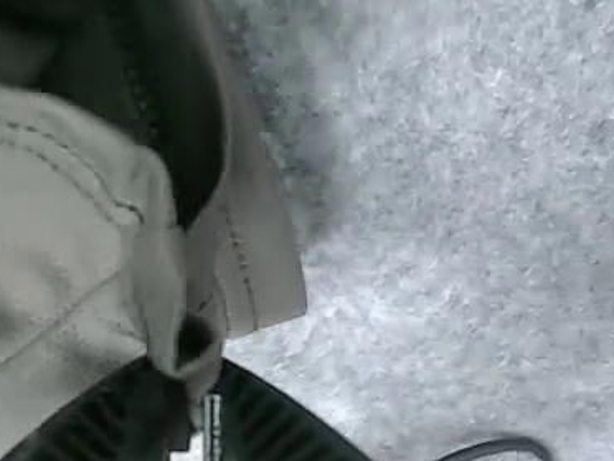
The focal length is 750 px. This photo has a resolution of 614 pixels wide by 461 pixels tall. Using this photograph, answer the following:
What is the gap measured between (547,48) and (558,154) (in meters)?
0.02

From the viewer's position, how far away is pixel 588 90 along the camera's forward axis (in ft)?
0.53

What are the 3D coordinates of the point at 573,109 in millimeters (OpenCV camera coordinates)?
(55, -25, 162)

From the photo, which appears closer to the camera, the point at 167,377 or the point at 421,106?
the point at 167,377

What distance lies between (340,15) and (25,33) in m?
0.06

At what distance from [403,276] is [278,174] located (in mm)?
43

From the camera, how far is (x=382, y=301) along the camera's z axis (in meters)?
0.19

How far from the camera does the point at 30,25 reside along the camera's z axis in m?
0.14

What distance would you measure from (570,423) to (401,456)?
0.155 ft

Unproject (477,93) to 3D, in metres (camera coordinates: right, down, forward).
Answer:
(0.035, -0.028, 0.160)

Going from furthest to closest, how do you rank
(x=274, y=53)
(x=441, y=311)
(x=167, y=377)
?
(x=441, y=311) > (x=274, y=53) > (x=167, y=377)

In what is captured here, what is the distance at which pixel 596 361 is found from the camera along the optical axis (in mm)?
201

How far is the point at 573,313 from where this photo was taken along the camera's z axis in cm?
19.2

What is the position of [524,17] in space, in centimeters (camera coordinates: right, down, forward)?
(4.2, -4.1, 15.2)

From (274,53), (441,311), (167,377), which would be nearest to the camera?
(167,377)

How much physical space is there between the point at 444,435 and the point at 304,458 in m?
0.12

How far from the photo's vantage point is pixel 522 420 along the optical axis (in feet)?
0.70

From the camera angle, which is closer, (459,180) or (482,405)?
(459,180)

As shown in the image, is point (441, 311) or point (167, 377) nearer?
point (167, 377)

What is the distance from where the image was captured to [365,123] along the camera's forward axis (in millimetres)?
163

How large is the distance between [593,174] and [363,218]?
50 mm

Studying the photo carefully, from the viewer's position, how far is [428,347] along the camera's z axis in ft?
0.65

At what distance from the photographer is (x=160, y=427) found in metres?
0.12
